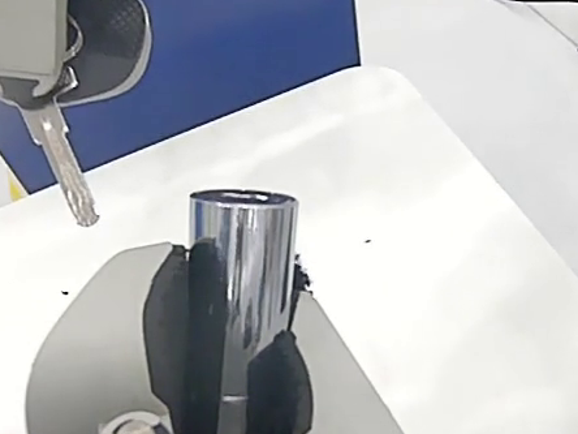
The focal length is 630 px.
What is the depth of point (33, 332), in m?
0.518
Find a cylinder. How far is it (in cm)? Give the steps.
Position in the image: (238, 230)
Edges: (190, 328), (283, 331)
Apparent span = sqrt((283 - 190)^2 + (331 - 328)^2) = 93 px
Actual span: about 1.7 cm
Depth = focal length * actual span / apparent span = 630 * 1.7 / 93 = 11.5 cm
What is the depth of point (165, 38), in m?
0.600
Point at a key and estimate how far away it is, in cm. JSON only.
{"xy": [47, 125], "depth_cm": 17.3}
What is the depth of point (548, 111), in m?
1.346
